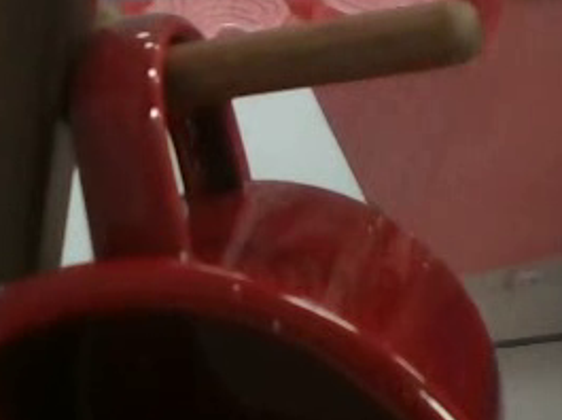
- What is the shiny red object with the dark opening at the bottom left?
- It is a red mug.
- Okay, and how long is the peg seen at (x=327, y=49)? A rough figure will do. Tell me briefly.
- Somewhere around 0.04 m.
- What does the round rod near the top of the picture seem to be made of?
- Wood
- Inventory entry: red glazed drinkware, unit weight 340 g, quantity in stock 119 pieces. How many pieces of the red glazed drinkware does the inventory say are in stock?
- 119 pieces
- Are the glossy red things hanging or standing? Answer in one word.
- Hanging
